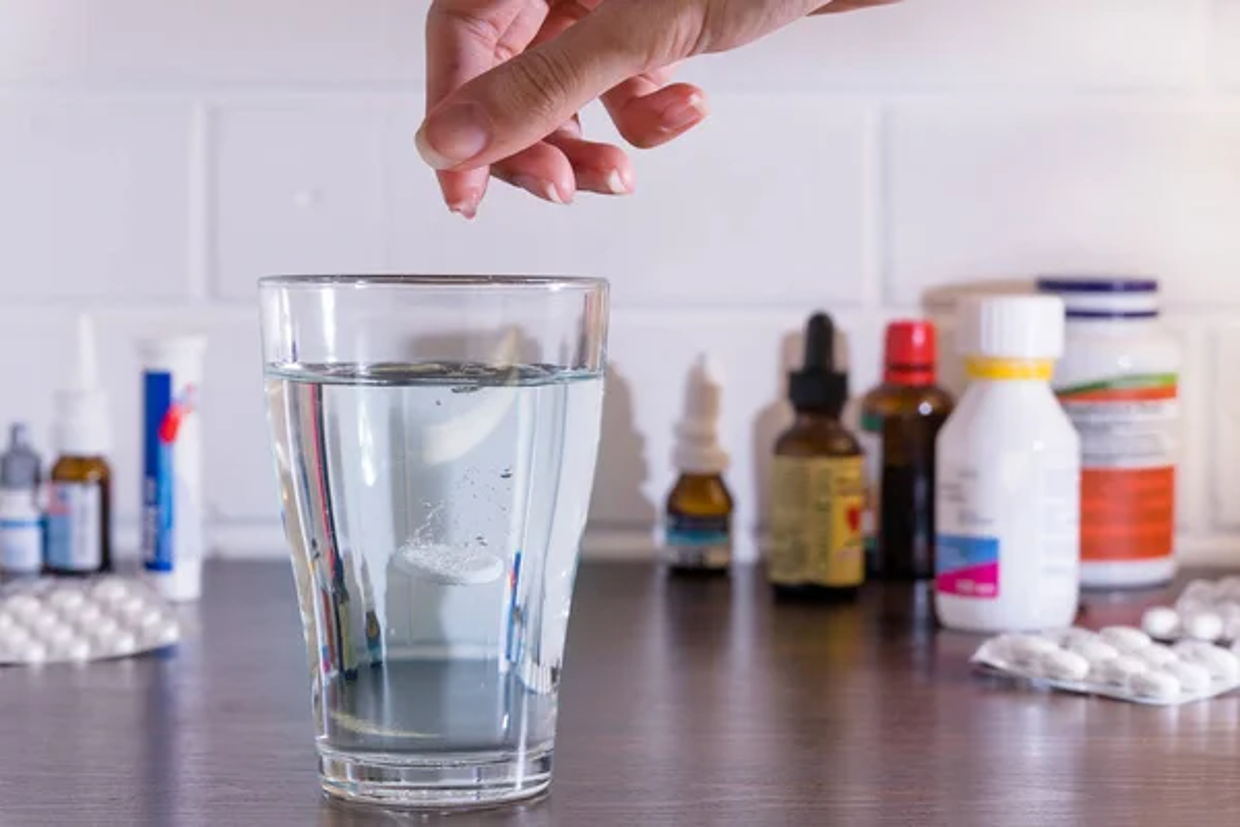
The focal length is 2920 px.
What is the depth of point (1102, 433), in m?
0.990
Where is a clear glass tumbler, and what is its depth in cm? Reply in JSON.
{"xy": [432, 519], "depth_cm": 68.3}
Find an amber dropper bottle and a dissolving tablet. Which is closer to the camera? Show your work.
Amber dropper bottle: at (817, 482), depth ≈ 98.3 cm
Dissolving tablet: at (451, 565), depth ≈ 68.7 cm
Comparison: 68.7 < 98.3
Closer to the camera: dissolving tablet
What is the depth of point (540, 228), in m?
1.067
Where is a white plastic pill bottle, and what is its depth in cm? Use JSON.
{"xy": [1009, 474], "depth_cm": 91.6}
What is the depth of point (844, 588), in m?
0.989
